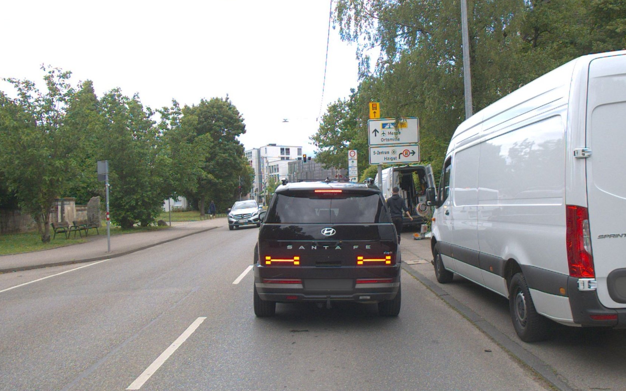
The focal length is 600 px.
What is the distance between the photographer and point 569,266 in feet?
16.7

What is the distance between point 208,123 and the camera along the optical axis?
210 feet

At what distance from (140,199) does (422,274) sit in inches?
978

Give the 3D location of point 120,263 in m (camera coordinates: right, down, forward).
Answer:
(-5.50, 1.85, 17.39)

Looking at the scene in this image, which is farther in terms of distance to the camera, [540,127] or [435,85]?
[435,85]

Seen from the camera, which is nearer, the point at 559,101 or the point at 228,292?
the point at 559,101

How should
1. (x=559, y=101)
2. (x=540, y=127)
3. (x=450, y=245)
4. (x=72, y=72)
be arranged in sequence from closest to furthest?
(x=559, y=101)
(x=540, y=127)
(x=450, y=245)
(x=72, y=72)

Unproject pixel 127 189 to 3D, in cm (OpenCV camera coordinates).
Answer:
(-1016, -34, 3336)

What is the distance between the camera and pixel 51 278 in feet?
45.8

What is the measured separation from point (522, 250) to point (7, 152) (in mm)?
25734

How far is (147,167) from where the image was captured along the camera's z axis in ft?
110

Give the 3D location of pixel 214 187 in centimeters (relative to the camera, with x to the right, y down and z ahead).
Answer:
(-965, -76, 5955)

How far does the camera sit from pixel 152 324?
294 inches

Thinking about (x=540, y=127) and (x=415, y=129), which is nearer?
(x=540, y=127)

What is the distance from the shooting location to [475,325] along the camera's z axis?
23.8ft

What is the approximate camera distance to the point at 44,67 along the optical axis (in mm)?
22560

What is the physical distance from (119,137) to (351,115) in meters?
33.7

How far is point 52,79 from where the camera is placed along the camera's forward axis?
2282 centimetres

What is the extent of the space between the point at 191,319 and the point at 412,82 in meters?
15.8

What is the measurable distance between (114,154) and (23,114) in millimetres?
10741

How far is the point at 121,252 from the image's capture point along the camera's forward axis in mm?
20443

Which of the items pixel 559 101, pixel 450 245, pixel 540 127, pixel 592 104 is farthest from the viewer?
pixel 450 245

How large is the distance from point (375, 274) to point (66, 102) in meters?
19.3
